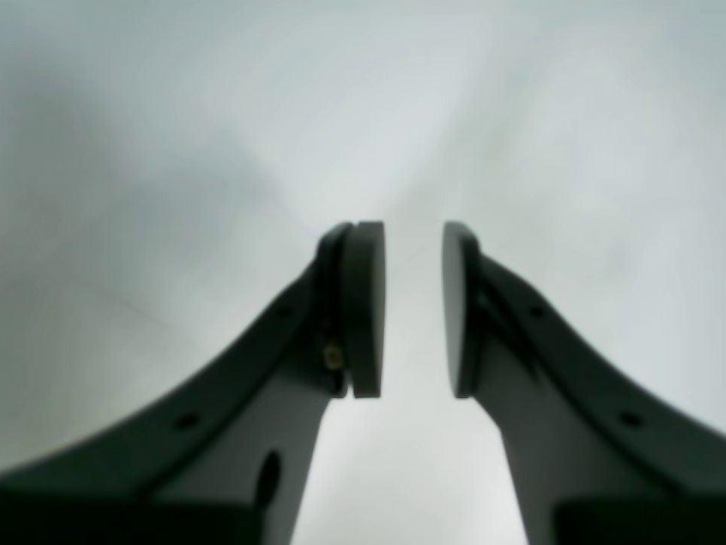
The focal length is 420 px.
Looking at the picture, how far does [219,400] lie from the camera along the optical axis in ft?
0.208

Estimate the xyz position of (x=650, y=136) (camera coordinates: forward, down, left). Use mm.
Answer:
(289, -103, -217)

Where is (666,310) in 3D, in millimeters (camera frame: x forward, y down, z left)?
(274, 27, -218)

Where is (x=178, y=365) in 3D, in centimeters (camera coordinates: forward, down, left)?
(23.8, 5.0, 9.9)

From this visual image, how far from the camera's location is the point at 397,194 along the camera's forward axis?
268mm

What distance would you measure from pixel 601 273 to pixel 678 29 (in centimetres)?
21.5

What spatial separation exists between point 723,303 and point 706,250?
0.135 ft

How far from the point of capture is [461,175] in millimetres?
274

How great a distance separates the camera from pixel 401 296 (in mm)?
255

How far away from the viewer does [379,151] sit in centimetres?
27.1

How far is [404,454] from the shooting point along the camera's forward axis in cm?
24.7

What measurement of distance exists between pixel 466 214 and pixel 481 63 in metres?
0.111

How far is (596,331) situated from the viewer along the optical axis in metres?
0.267

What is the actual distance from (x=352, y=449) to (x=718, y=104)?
1.235 ft

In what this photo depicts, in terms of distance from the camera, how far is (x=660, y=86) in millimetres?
295

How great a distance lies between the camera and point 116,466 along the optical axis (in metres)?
0.052

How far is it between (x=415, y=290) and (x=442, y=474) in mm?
113

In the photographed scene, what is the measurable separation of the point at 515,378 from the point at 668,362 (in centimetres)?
27.3
